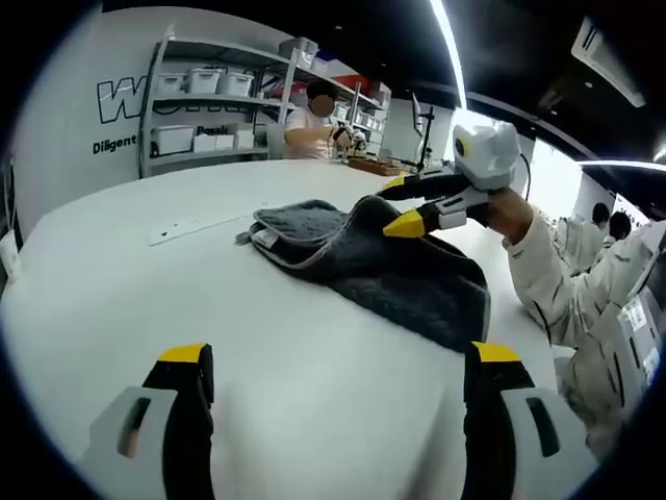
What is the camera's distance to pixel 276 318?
0.190m

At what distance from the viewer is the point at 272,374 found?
0.139 m

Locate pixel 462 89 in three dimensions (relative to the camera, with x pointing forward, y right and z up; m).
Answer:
(2.928, 2.503, 3.200)

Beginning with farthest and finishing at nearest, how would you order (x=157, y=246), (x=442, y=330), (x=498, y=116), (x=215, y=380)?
(x=498, y=116), (x=157, y=246), (x=442, y=330), (x=215, y=380)

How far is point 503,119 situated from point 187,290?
635.5 centimetres

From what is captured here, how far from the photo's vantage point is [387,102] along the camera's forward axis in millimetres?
4448

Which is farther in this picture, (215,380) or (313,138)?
(313,138)

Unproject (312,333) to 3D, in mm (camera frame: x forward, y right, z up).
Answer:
(183, -21, -73)

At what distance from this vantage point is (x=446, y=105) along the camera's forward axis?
13.748 feet

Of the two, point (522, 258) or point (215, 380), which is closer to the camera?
point (215, 380)

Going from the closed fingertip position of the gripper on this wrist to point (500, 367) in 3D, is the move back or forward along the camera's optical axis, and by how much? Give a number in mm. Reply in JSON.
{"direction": "back", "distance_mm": 60}

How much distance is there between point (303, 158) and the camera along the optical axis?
1386mm

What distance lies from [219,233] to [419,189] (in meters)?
0.303

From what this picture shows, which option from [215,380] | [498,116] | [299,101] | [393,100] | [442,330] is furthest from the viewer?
[393,100]

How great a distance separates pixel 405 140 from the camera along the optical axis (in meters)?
4.963

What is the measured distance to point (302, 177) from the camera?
0.760m

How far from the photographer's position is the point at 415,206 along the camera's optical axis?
675 millimetres

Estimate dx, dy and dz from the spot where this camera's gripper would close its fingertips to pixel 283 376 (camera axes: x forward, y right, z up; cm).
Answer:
(1.6, -3.7, -4.3)

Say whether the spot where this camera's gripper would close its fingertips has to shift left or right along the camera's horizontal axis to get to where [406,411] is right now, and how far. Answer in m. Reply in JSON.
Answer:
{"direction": "right", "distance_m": 0.054}

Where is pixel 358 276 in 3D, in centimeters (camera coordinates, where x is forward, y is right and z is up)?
(25.0, 2.5, -3.0)

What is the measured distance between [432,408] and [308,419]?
9.5cm

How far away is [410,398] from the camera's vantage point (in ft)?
0.443

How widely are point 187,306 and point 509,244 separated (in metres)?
0.388

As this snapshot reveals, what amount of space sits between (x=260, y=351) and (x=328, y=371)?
56 mm

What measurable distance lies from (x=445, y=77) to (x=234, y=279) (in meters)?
5.328

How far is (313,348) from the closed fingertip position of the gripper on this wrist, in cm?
5.7

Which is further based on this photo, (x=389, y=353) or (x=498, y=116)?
(x=498, y=116)
